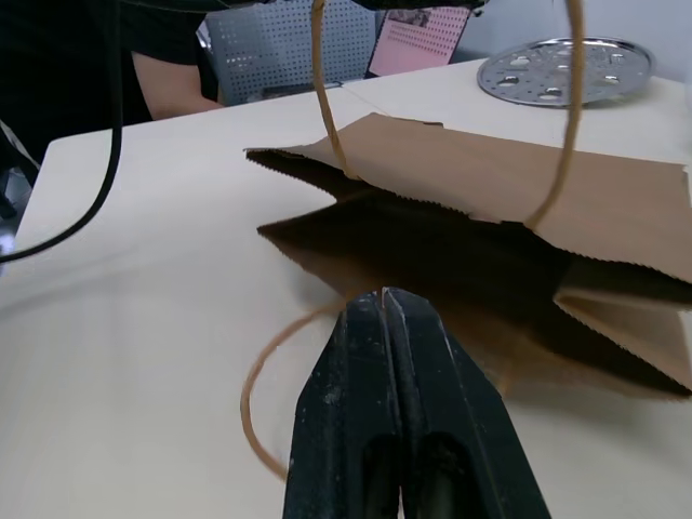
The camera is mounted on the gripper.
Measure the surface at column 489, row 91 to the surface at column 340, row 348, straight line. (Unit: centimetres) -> 61cm
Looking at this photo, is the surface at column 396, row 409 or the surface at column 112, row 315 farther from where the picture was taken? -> the surface at column 112, row 315
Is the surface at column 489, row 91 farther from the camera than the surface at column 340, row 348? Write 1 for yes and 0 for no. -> 1
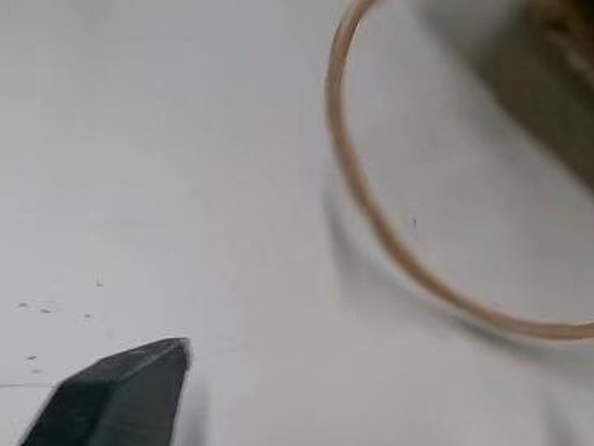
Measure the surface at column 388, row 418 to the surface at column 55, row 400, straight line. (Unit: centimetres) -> 8cm
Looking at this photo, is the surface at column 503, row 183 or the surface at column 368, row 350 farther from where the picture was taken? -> the surface at column 503, row 183
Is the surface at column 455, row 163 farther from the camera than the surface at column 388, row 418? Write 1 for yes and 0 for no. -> 1
